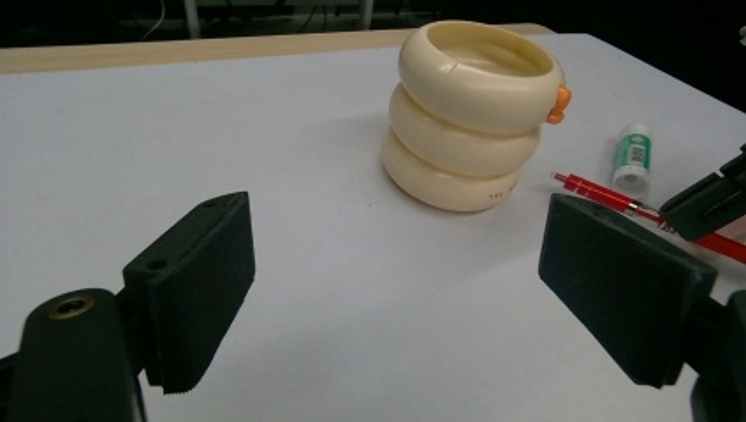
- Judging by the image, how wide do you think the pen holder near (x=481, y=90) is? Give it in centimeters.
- around 9.5 centimeters
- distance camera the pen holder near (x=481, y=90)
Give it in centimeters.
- around 20.3 centimeters
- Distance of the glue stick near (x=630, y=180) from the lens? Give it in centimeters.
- around 29.8 centimeters
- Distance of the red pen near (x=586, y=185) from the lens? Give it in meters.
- around 0.278 meters
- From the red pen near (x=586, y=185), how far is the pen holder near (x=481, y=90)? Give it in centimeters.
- around 13.2 centimeters
